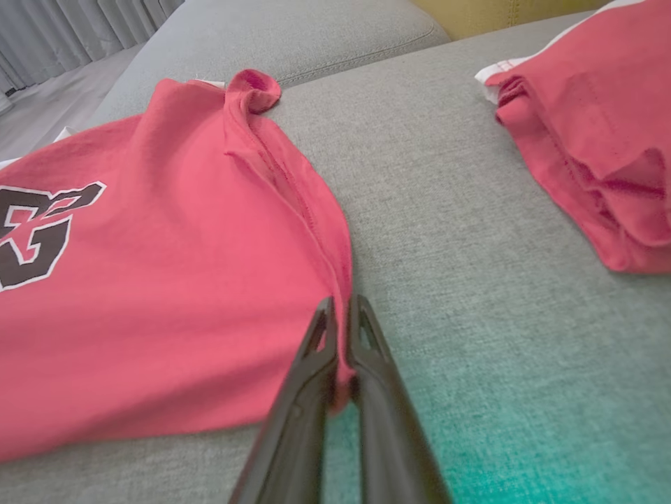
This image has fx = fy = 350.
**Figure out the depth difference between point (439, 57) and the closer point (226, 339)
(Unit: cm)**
16 centimetres

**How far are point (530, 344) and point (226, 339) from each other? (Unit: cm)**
9 centimetres

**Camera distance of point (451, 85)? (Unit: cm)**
22 centimetres

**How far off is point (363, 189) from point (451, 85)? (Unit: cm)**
11 centimetres

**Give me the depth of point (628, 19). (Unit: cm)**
15 centimetres

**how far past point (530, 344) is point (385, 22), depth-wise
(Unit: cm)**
39 centimetres

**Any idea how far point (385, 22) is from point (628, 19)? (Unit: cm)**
40 centimetres

